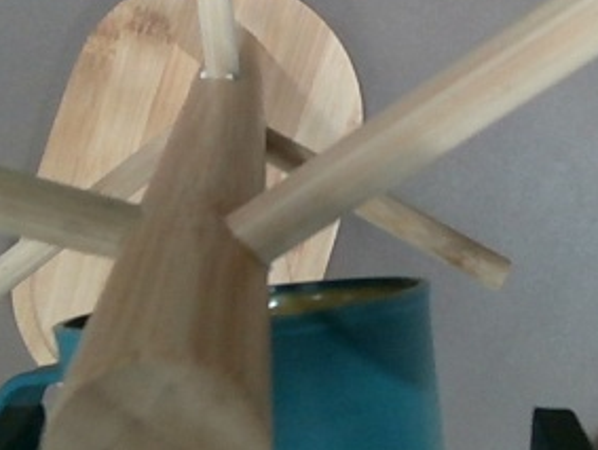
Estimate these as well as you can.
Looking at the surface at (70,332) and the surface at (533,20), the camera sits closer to the surface at (533,20).
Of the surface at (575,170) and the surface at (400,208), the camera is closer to the surface at (400,208).
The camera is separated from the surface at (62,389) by ninety-one millimetres.
